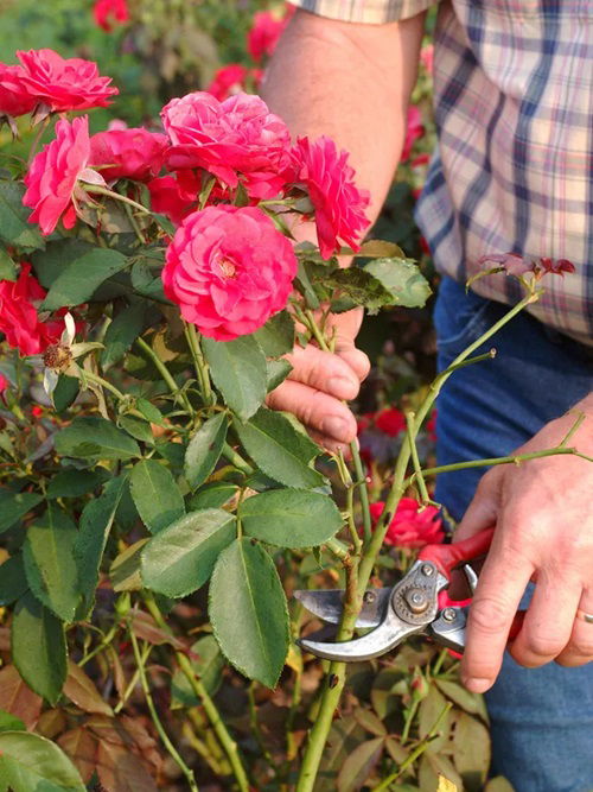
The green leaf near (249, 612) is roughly 35 mm across.
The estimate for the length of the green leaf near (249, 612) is 67 mm.
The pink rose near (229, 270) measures 61 mm across.
